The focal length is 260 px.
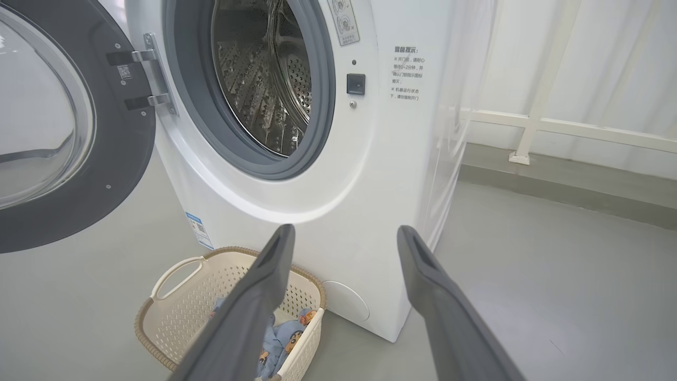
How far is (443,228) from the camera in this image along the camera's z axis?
0.79 meters

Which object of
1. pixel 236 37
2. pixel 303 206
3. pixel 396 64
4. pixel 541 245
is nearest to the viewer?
pixel 396 64

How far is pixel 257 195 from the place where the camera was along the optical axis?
497mm

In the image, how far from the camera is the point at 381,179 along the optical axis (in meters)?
0.32

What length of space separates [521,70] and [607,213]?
58.0cm

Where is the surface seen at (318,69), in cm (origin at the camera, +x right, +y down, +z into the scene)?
(-2.2, -16.8, 30.5)

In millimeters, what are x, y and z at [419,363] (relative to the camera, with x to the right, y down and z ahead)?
(155, 283, 479)

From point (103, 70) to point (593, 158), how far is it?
4.936ft

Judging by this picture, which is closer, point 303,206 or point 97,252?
point 303,206

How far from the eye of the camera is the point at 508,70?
3.115ft

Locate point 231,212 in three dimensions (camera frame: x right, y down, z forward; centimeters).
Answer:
(-22.2, 0.3, 54.7)

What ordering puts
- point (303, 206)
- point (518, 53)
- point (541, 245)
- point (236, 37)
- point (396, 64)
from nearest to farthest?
point (396, 64) < point (303, 206) < point (236, 37) < point (541, 245) < point (518, 53)

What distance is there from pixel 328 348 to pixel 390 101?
0.46 metres

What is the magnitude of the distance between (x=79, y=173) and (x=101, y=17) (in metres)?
0.25

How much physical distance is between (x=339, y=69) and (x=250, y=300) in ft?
0.96

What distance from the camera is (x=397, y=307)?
1.397 feet

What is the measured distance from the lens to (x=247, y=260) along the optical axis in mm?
545

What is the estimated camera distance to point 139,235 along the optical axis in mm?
826

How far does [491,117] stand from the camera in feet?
3.27

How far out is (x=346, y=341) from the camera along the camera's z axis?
518 millimetres

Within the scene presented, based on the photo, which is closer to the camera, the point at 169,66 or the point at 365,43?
the point at 365,43

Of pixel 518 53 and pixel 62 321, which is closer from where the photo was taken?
pixel 62 321

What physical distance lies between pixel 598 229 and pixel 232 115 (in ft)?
3.54
